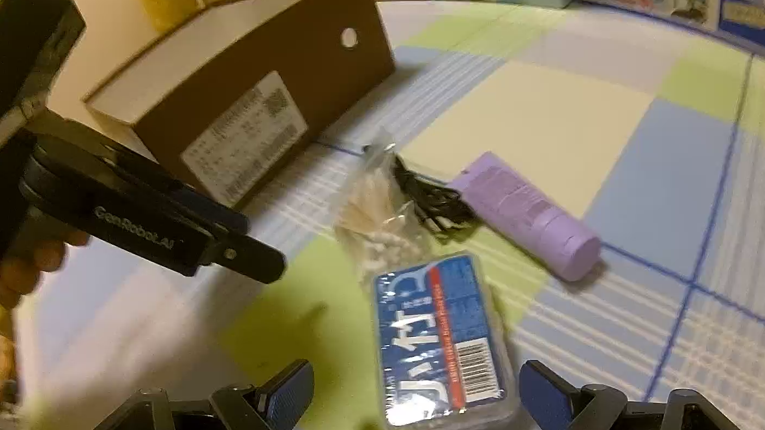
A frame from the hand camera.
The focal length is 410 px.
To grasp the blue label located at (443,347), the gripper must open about 0.047m.
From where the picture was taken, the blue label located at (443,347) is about 0.165m away.
